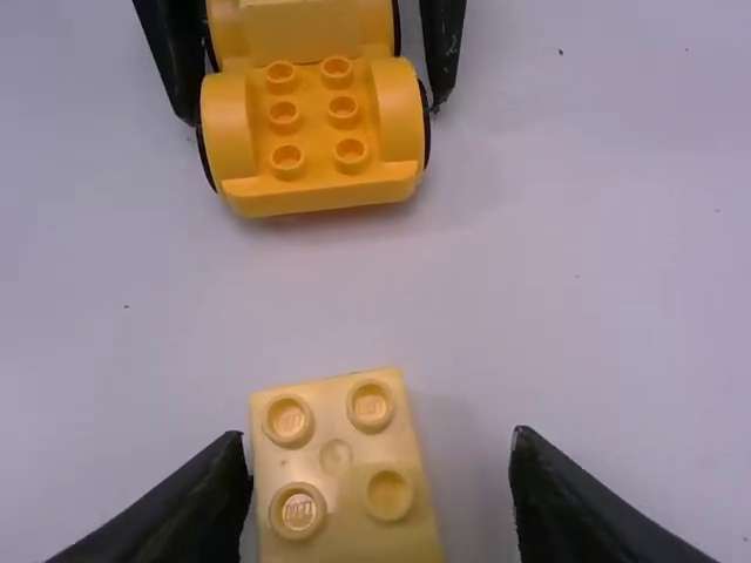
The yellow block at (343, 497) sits 0.6 in from the gripper's fingertips.
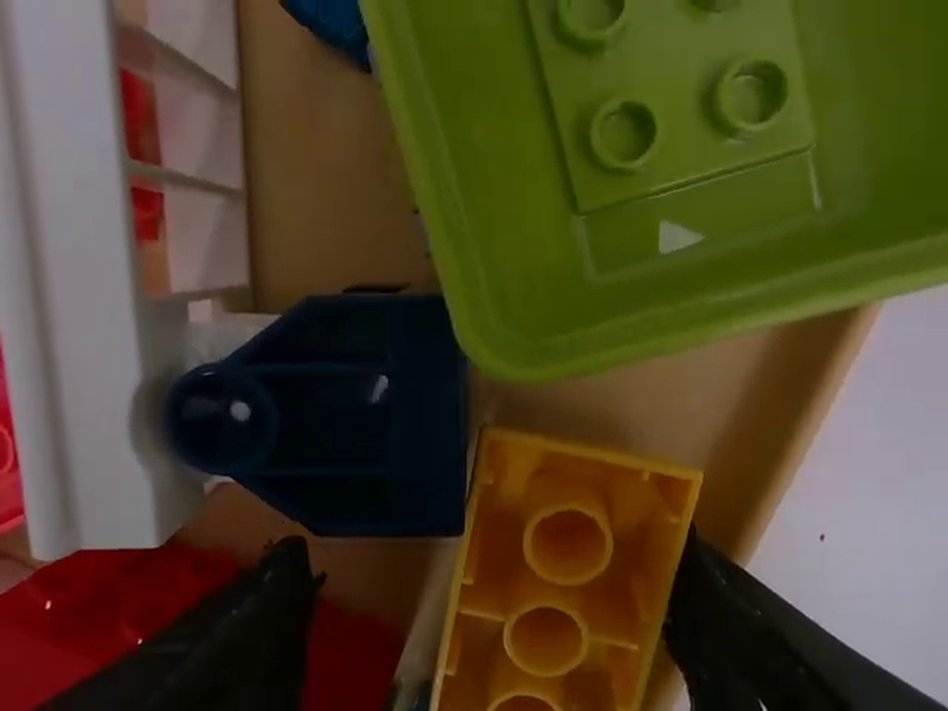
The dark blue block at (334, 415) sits 1.5 in from the gripper's fingertips.
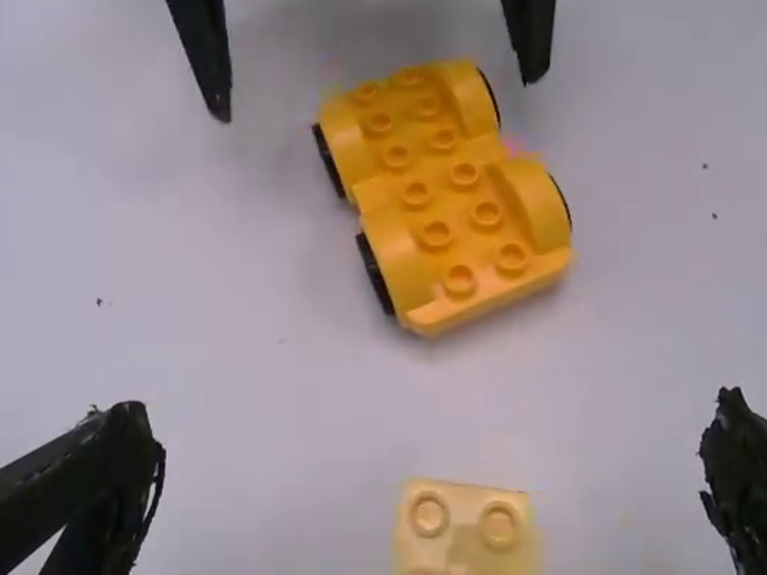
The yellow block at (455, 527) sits 1.9 in from the gripper's fingertips.
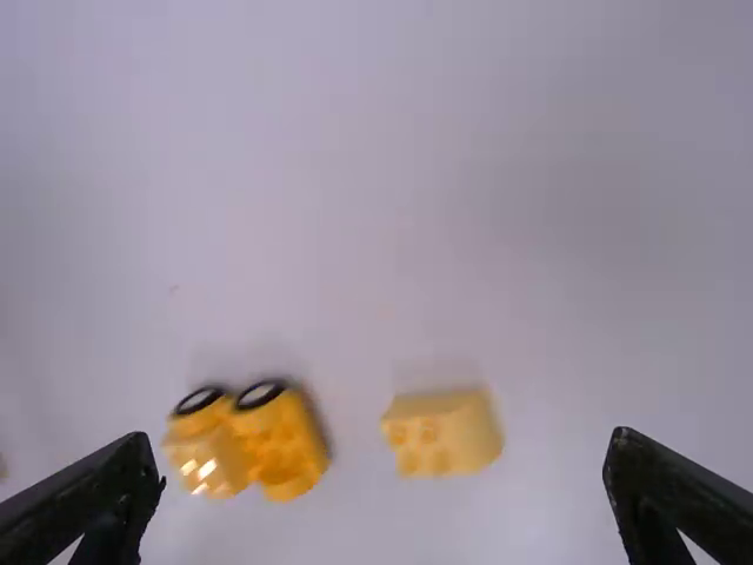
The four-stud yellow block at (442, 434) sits 4.4 in from the gripper's fingertips.
